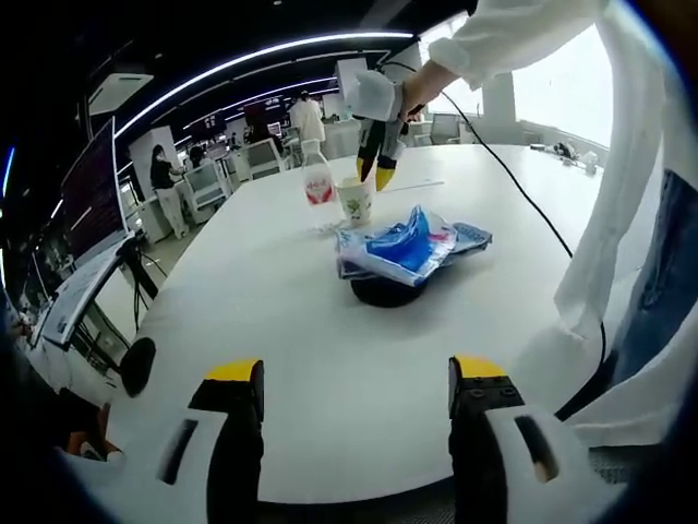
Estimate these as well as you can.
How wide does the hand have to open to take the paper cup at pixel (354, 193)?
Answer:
Approximately 5.6 centimeters.
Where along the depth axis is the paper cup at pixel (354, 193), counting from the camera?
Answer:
Approximately 39.8 centimeters.
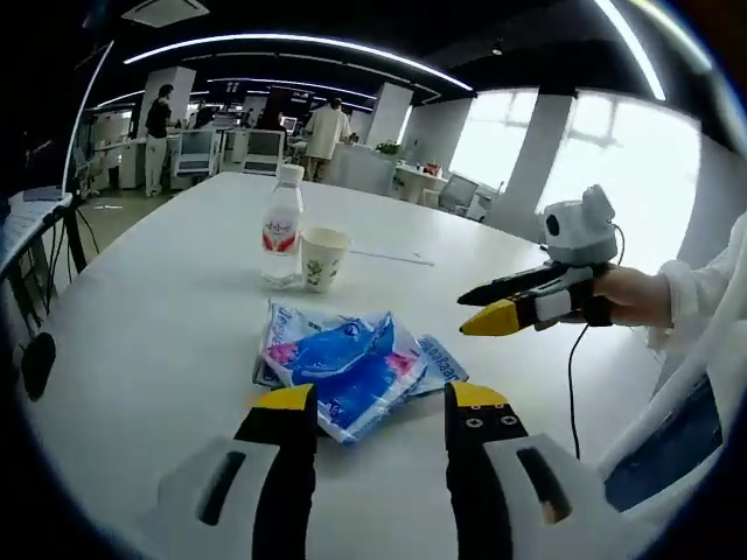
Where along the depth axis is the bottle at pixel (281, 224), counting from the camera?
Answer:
Approximately 28.8 centimeters.
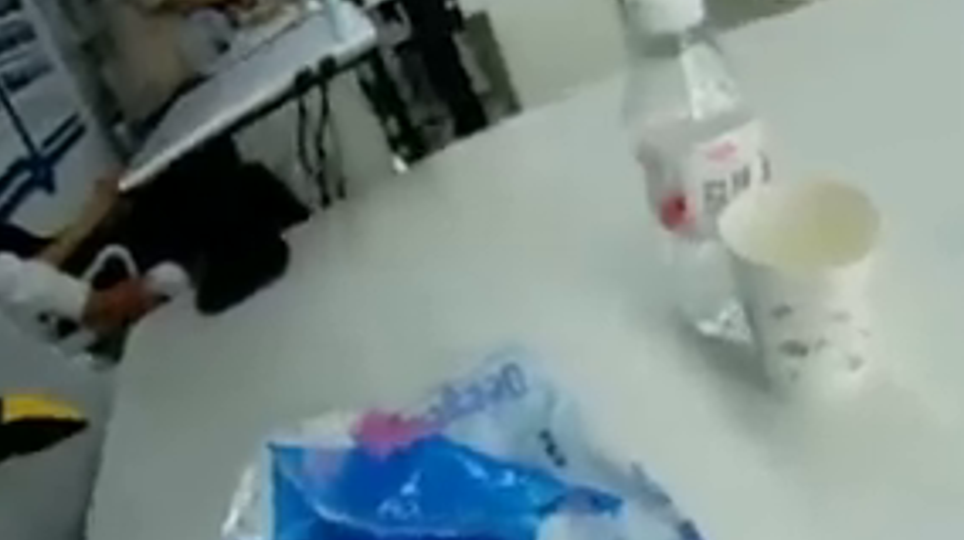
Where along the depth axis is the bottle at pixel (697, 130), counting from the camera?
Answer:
Approximately 28.6 centimeters.
